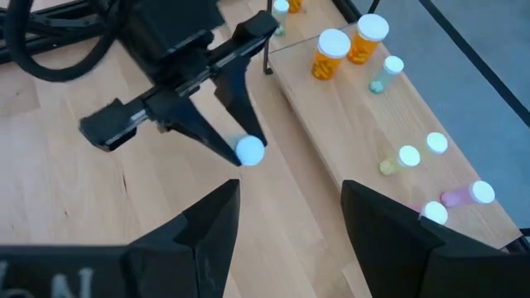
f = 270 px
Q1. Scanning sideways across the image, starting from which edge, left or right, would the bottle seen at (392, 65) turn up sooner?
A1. right

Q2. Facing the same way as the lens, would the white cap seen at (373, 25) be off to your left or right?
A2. right

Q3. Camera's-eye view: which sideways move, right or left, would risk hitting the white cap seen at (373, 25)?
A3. right

